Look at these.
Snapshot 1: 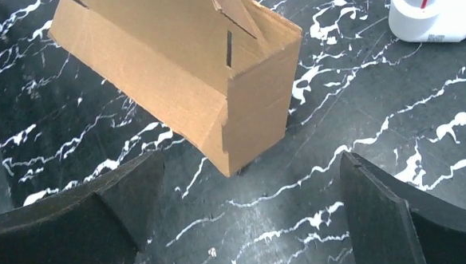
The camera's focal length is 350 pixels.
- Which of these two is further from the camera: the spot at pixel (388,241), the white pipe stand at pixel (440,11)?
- The white pipe stand at pixel (440,11).
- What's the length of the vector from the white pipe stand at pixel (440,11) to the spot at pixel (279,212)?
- Around 17.1 cm.
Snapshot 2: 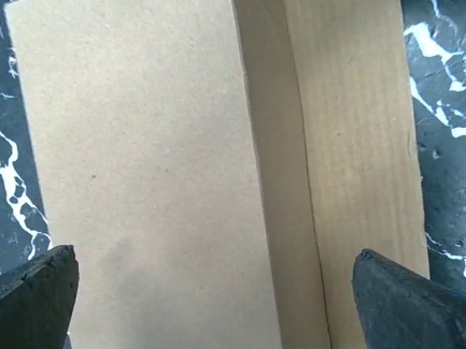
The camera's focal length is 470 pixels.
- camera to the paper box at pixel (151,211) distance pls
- Looks like 16.3 cm.
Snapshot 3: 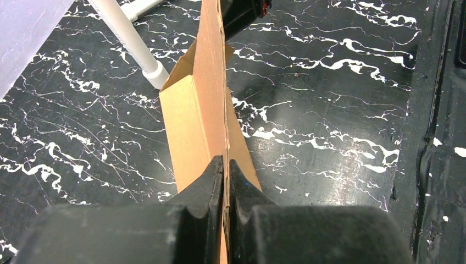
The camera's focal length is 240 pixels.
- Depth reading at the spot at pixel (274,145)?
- Its depth is about 34.7 cm.
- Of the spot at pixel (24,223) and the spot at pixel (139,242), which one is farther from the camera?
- It would be the spot at pixel (24,223).
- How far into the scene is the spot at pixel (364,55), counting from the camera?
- 37.3 cm.
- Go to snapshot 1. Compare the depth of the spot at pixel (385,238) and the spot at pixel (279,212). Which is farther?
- The spot at pixel (279,212) is farther.
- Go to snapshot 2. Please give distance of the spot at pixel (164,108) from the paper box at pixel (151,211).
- Just about 3.6 cm.
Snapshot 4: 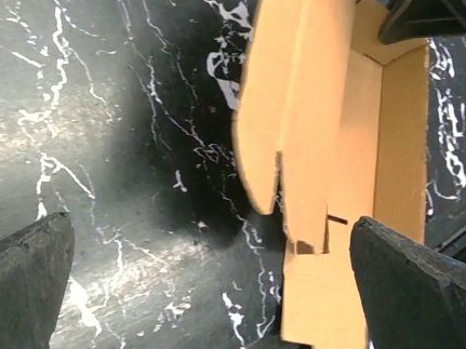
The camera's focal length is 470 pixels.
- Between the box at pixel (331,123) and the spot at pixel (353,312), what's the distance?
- Roughly 17.6 cm.
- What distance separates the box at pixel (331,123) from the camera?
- 32.4 cm.
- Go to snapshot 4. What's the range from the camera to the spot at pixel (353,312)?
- 40.3 cm from the camera.
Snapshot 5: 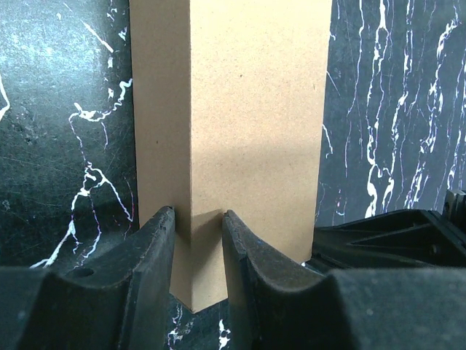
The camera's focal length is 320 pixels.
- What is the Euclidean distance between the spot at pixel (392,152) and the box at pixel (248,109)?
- I get 28.6 cm.
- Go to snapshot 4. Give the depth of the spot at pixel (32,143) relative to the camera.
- 28.1 cm from the camera.
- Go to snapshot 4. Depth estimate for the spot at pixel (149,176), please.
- The depth is 32.0 cm.
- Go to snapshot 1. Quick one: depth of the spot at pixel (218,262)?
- The spot at pixel (218,262) sits about 26.4 cm away.
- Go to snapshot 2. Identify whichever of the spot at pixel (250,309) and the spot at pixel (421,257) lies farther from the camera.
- The more distant is the spot at pixel (421,257).
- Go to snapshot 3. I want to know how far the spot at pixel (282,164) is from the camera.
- I'd say 33.5 cm.
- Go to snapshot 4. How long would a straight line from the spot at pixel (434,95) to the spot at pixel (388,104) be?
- Just about 10.0 cm.
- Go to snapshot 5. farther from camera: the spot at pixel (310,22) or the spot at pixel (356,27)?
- The spot at pixel (356,27) is farther.
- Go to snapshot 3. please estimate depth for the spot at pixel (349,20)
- Around 40.0 cm.
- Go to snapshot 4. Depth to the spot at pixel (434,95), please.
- The spot at pixel (434,95) sits about 51.5 cm away.
